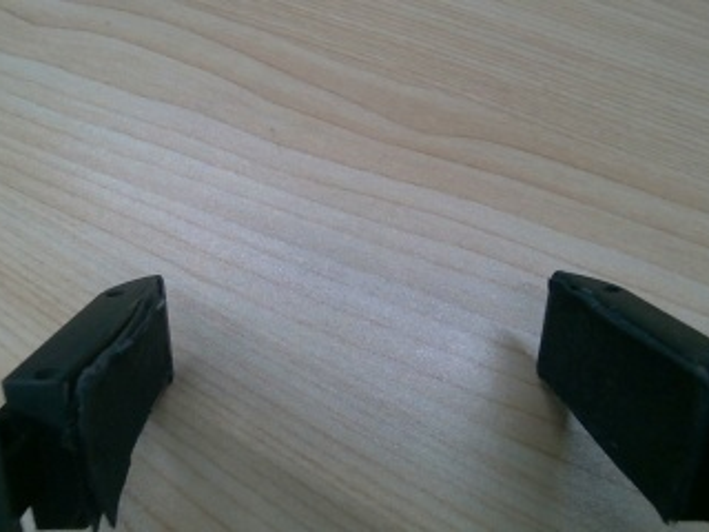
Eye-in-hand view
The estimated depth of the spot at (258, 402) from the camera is 99 millimeters.
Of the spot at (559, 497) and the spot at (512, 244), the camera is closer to the spot at (559, 497).
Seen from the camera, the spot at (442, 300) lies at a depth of 113 millimeters.
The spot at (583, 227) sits 125 millimeters from the camera.
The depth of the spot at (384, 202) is 125 millimeters.
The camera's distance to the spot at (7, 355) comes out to 100 millimeters.
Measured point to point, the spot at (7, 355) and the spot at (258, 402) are 57 millimeters apart.
